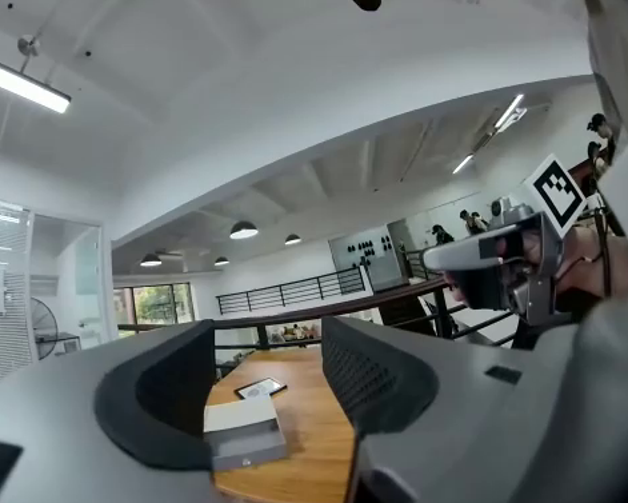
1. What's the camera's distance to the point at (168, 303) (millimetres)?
5304mm
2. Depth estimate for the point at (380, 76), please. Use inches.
50.3in
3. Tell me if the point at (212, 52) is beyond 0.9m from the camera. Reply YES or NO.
YES
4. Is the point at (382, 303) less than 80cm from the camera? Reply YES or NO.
NO
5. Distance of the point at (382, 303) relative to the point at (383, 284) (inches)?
230.8in
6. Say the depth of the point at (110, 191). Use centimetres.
174.3cm
